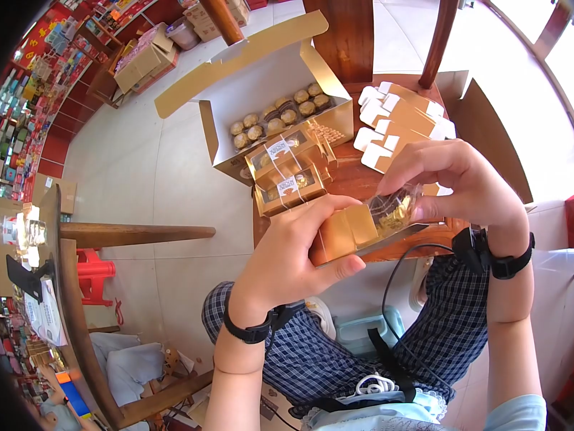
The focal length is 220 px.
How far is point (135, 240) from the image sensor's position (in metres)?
0.575

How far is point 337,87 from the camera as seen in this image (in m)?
0.278

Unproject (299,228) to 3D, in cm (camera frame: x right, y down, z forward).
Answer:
(1.0, 1.1, 17.8)

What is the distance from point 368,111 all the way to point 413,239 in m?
0.262

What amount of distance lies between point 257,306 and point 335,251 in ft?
0.289

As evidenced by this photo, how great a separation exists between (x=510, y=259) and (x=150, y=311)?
4.858 feet

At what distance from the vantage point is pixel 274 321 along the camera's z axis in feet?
0.862

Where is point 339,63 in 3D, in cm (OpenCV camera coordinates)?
(9.8, -30.5, 35.5)

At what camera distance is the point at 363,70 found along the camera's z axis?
1.223 ft

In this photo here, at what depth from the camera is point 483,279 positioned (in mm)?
233

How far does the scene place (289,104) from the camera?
0.417m

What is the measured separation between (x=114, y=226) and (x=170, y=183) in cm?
64.8

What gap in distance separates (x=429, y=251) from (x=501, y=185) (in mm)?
262

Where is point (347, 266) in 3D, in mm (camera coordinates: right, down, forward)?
(46, 40, 164)

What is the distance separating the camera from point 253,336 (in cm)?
22.3

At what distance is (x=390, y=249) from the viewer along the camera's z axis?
1.183ft

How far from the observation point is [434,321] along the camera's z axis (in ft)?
1.011
